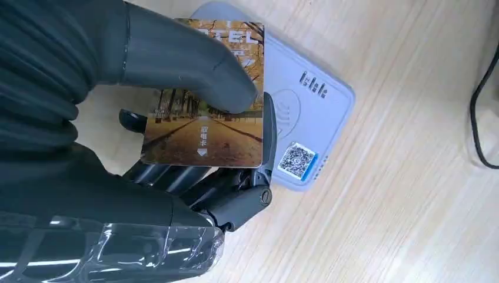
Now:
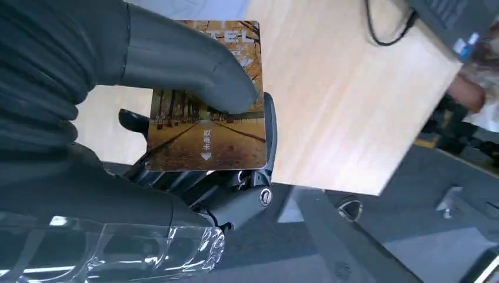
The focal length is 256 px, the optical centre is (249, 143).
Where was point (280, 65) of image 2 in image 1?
[369, 188]
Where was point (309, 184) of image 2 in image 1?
out of view
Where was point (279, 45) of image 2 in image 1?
[370, 165]
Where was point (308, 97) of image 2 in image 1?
[399, 227]
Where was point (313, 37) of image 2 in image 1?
[411, 157]
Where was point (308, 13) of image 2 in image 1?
[406, 131]
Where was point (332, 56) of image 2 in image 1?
[432, 179]
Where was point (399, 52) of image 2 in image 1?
out of view
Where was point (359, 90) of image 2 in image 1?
[464, 220]
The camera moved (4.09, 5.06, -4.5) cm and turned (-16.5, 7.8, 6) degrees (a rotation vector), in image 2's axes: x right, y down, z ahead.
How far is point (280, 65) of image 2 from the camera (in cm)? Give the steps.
Same point in image 1: (369, 188)
Lens distortion: small
With the camera's turn undone = (369, 188) rotated by (16.5, -7.8, -6) degrees = (328, 103)
Parallax in x = 328 - 280 = 48 px
Pixels from centre = 328 - 249 = 79 px
Depth = (focal length × move right - pixels from centre × move ahead) / parallax = (256 × 4.09 - 79 × (-4.5)) / 48 = (1047.04 - (-355.5)) / 48 = 1402.54 / 48 = 29.2 cm
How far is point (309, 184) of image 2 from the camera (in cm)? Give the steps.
Same point in image 1: out of view, so can't triangulate
Depth ≈ 38.9 cm
